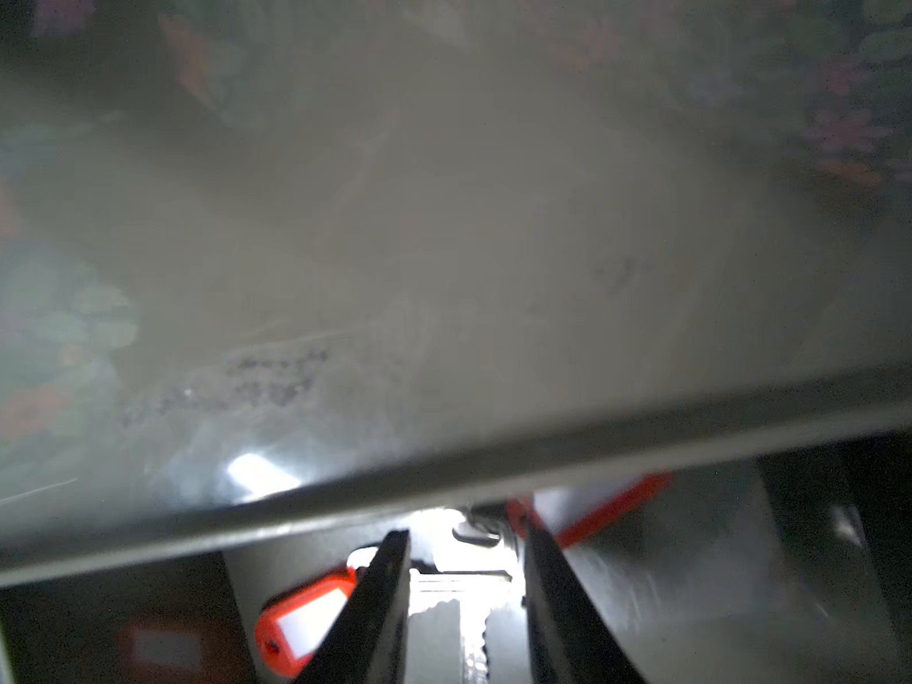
wrist camera: gripper needs up or down to point at the metal key blade @ <476, 637>?
Answer:
Nudge it down.
Give the lateral move that would center the gripper on the metal key blade @ <476, 637>. Give it in cm.
Answer:
I'd say 0.5 cm to the right.
At what distance from the camera does the metal key blade @ <476, 637> appear? Give it in cm.
Answer:
Roughly 11.5 cm.
